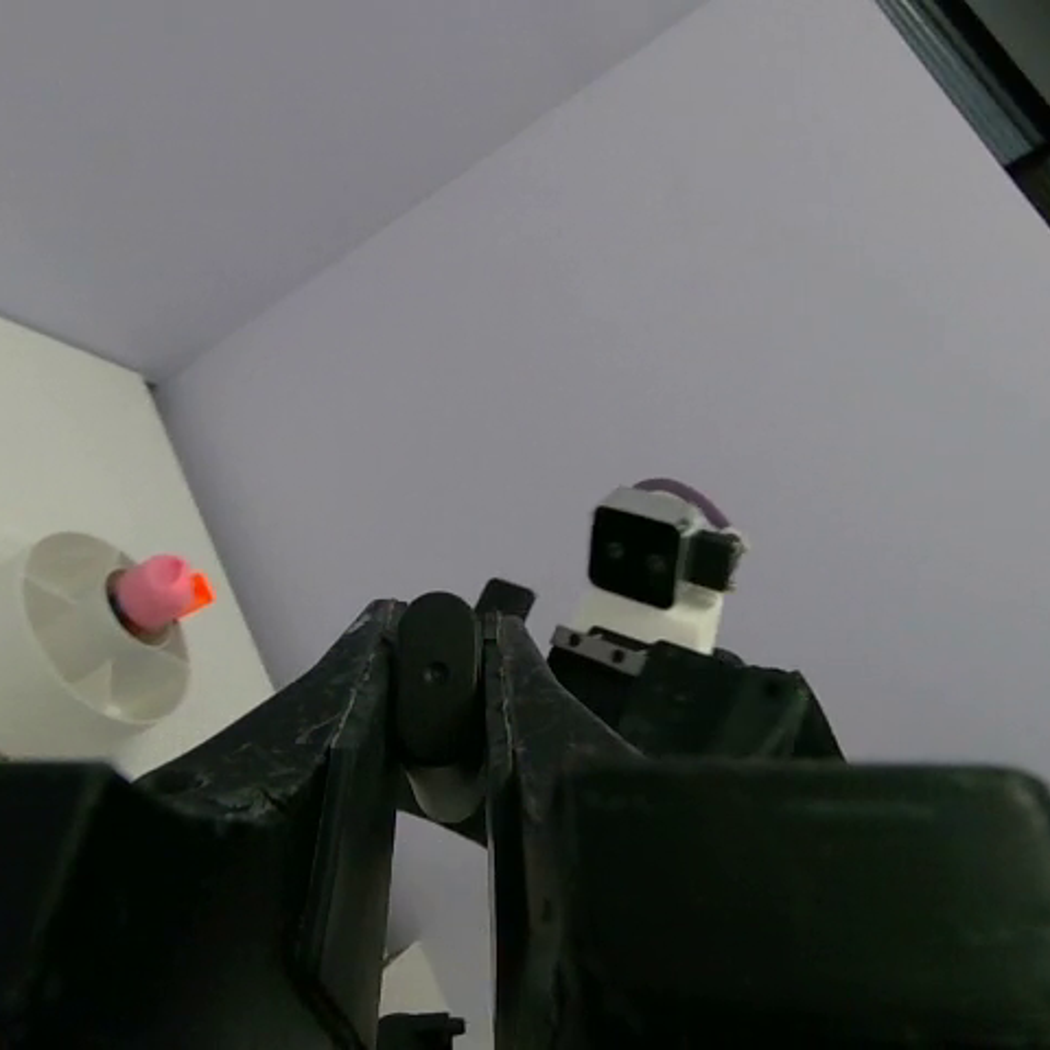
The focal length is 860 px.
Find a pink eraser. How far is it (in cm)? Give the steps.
Location: (156, 591)
Endpoints: (120, 611), (194, 574)
Size in pixels = √((194 - 120)² + (611 - 574)²) = 83 px
True size ≈ 5.2 cm
Distance from the camera = focal length · true size / size in pixels = 860 · 5.2 / 83 = 53.9 cm
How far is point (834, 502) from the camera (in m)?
0.795
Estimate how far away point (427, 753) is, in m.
0.111
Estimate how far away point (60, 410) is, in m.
0.827
